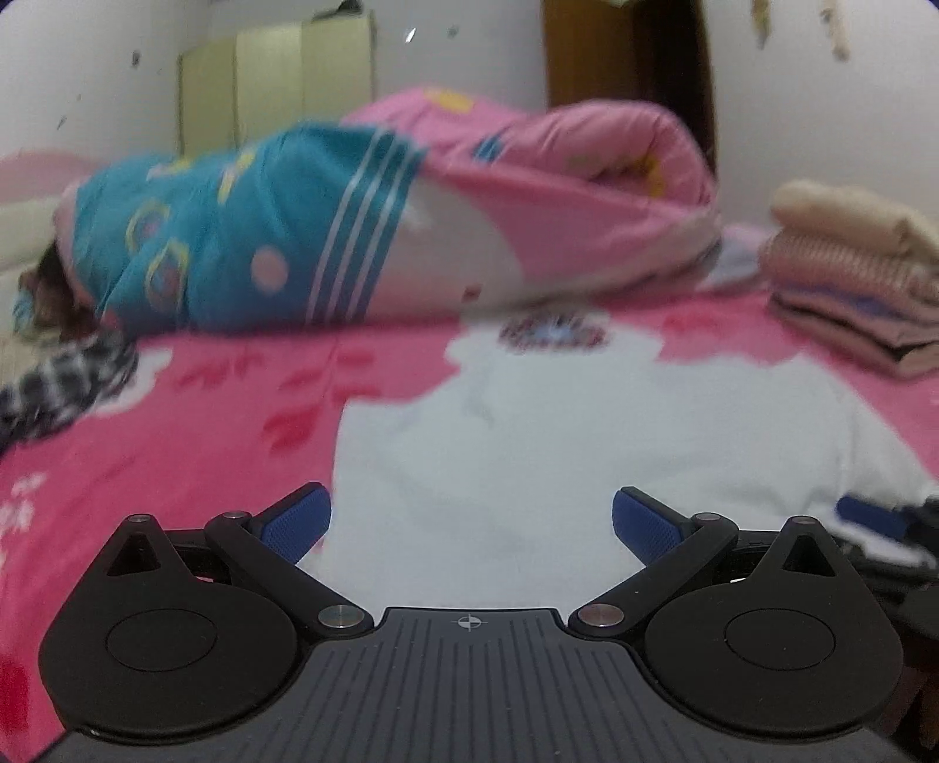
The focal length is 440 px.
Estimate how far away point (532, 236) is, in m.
0.49
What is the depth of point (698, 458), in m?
0.23
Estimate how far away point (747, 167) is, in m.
1.45
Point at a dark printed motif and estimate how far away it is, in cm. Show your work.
Location: (539, 329)
Opposite edges: (500, 333), (605, 329)
Apparent span = sqrt((605 - 500)^2 + (333 - 329)^2) = 105 px
Actual span ≈ 12.5 cm
Distance = focal length * actual span / apparent span = 440 * 12.5 / 105 = 52.4 cm
